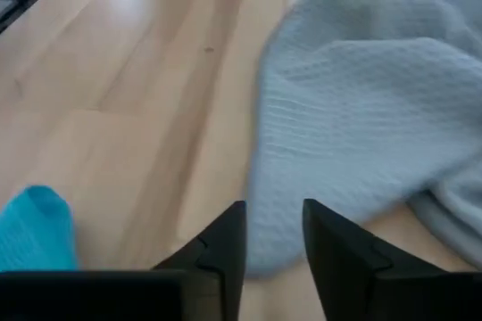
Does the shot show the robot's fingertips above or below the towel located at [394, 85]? below
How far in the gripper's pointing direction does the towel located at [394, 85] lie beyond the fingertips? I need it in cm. 9.4 centimeters
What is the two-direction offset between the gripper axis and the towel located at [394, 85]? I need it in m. right 0.084 meters / up 0.038 meters
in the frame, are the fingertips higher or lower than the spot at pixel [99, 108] lower
